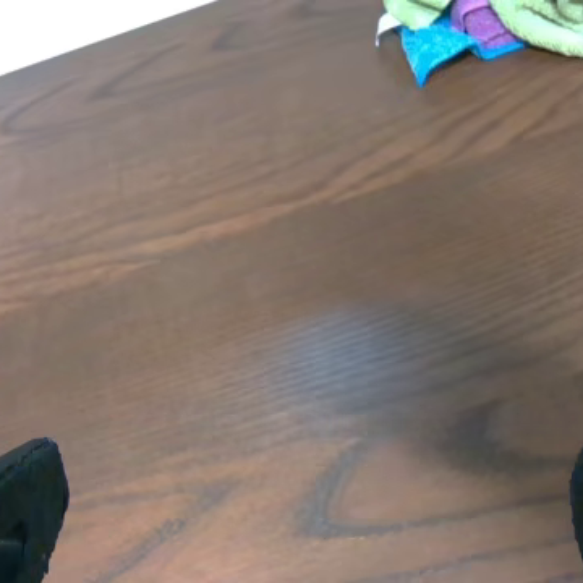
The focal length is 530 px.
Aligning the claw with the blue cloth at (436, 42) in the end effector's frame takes 0.10 m to the right and 0.08 m up.
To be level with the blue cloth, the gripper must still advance 0.42 m.
